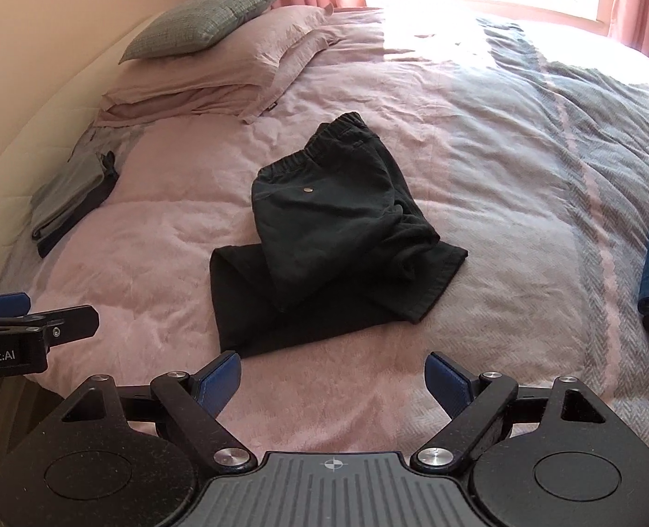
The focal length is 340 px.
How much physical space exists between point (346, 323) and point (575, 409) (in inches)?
16.80

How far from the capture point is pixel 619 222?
49.2 cm

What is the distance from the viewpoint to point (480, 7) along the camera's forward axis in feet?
3.923

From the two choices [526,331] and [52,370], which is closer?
[526,331]

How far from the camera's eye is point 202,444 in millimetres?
62

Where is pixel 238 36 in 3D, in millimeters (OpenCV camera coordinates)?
(-255, -674, 849)

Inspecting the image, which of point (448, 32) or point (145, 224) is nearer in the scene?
point (145, 224)

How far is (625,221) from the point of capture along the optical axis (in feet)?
1.602

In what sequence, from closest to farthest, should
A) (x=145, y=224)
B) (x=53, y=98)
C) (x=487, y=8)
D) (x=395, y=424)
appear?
(x=395, y=424), (x=145, y=224), (x=53, y=98), (x=487, y=8)

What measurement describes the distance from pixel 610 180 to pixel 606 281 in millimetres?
273

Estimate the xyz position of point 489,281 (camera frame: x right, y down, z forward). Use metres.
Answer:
(0.254, 0.027, 0.494)

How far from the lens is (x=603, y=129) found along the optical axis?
62.8 cm

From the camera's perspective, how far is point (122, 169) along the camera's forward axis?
949 mm

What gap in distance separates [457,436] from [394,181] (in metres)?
0.609

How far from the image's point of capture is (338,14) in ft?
4.064

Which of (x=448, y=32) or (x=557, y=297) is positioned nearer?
(x=557, y=297)

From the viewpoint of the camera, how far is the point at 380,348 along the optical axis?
1.576ft

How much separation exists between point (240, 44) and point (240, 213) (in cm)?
53.3

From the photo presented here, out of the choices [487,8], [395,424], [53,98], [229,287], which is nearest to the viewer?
[395,424]

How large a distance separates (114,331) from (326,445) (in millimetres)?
476

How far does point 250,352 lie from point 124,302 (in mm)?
337

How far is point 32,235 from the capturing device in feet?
2.770

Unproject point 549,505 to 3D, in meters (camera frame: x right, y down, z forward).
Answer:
(0.037, 0.039, 0.038)
